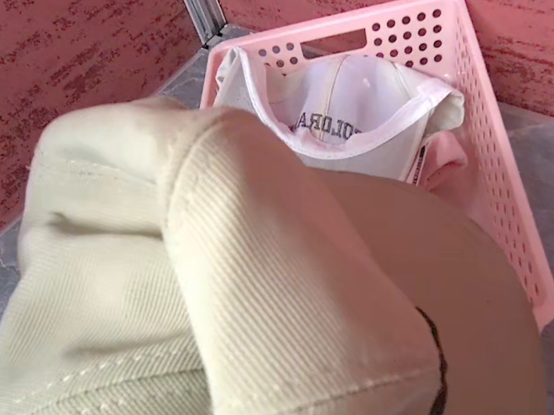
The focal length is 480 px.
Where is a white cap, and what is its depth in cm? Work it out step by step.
Pixel: (352, 120)
Edges: (218, 94), (456, 128)
Span in the image = sqrt((456 - 218)^2 + (128 - 94)^2) = 240 px
Real span: about 20.7 cm
Distance = focal length * real span / span in the image = 480 * 20.7 / 240 = 41.4 cm
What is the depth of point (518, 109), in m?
0.479
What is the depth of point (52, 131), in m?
0.140
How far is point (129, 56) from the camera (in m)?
0.662
